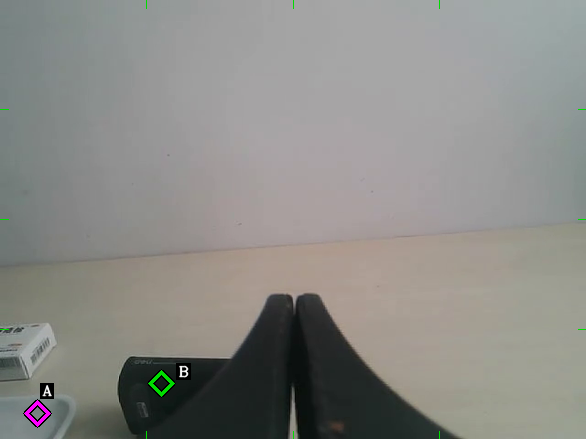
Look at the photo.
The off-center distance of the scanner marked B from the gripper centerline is 0.10 m left.
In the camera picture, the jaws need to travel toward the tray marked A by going down.
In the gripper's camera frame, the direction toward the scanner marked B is down.
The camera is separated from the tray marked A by 0.41 m.
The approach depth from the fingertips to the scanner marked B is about 0.17 m.
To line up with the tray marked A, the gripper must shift left.
